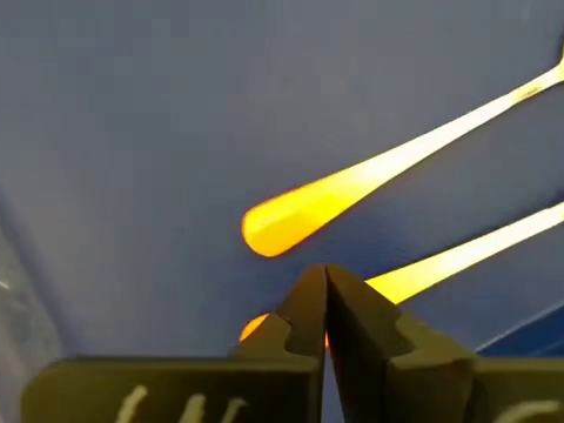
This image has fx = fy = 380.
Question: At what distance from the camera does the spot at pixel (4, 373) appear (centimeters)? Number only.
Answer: 14.2

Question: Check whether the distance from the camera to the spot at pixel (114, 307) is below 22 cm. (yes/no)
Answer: Yes.

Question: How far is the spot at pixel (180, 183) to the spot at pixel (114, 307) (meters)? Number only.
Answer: 0.051

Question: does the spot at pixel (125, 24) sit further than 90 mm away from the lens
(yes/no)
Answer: Yes.

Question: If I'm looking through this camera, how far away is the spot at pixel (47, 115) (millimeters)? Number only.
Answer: 139

